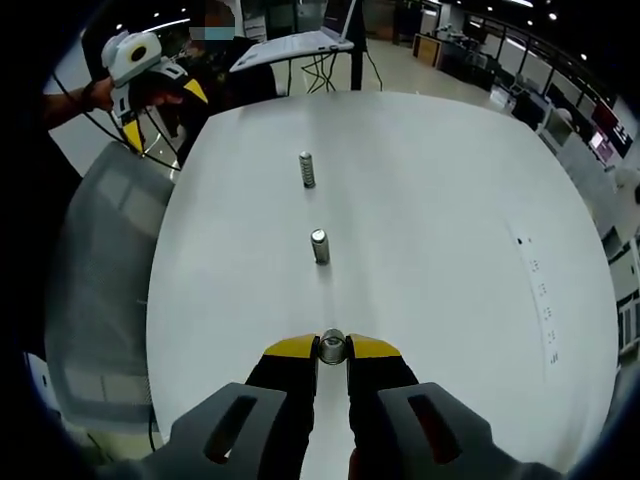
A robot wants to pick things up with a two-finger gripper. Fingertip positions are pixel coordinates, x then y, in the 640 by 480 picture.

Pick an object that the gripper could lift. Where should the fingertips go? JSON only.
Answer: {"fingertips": [[292, 166], [322, 182]]}

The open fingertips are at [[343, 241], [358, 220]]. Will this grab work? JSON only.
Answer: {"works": false, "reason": "misses"}

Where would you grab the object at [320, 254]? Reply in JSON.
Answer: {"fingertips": [[303, 253], [339, 248]]}

